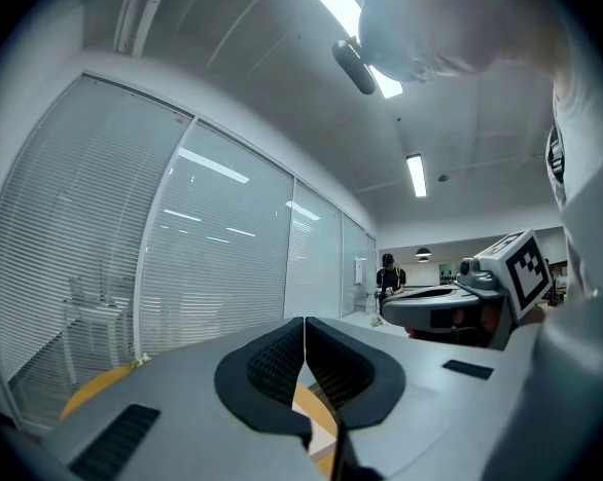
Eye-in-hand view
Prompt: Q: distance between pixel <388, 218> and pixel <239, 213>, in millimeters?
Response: 4277

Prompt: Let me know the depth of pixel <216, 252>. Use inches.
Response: 39.5

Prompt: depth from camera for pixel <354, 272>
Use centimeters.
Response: 267.8

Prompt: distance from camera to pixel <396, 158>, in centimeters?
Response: 277.5

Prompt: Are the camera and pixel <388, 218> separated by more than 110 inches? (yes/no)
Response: Yes

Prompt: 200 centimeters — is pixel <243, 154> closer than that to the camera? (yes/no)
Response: Yes

